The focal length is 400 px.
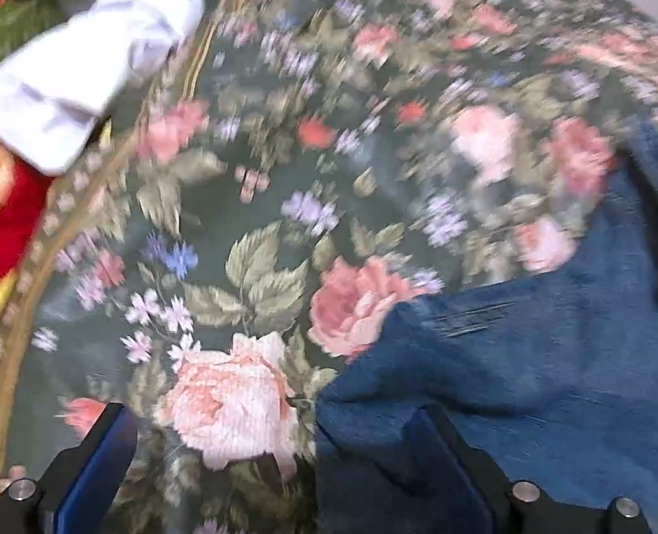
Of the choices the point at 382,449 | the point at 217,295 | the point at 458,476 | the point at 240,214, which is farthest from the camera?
the point at 240,214

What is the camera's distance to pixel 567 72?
219 millimetres

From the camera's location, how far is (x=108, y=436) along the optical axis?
0.083 meters

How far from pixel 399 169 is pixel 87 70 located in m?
0.305

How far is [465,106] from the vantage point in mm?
225

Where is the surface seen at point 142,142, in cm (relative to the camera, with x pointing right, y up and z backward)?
(-10.7, 7.6, -20.8)

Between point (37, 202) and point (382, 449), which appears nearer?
point (382, 449)

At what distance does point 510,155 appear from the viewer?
0.695 feet

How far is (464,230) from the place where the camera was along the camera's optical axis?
21.0cm

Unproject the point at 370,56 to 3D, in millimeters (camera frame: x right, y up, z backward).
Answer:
(35, 157, -266)

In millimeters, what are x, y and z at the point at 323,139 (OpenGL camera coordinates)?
(-2, 78, -234)

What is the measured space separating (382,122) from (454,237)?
85 mm

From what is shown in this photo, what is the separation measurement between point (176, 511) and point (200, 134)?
184mm

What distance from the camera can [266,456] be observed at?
0.138 meters

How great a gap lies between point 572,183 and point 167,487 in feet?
0.840

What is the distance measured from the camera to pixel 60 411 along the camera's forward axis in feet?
0.388

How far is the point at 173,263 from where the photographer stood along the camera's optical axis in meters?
0.170

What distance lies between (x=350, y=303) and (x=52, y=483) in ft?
0.482

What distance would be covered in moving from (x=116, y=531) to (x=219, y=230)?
0.463 feet

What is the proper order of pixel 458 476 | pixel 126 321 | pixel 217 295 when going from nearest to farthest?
pixel 458 476
pixel 126 321
pixel 217 295

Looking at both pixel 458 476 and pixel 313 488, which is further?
pixel 313 488

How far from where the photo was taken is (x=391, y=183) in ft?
0.734

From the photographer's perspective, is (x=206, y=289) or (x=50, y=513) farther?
(x=206, y=289)
